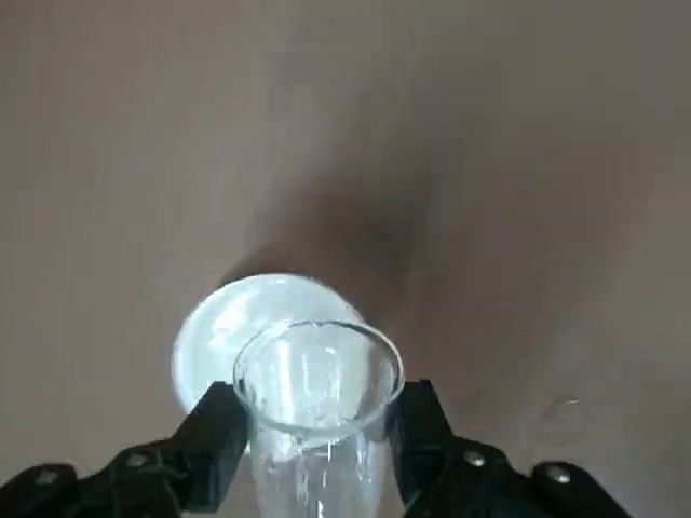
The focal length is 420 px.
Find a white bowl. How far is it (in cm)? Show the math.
Pixel: (221, 334)
Edge pixels: (172, 366), (326, 287)
Apparent span = sqrt((326 - 172)^2 + (366 - 287)^2) = 173 px
Actual span ≈ 10.4 cm
Distance from the camera = focal length * actual span / apparent span = 420 * 10.4 / 173 = 25.2 cm
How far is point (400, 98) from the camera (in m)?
0.270
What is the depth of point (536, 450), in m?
0.334
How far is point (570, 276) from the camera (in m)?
0.307
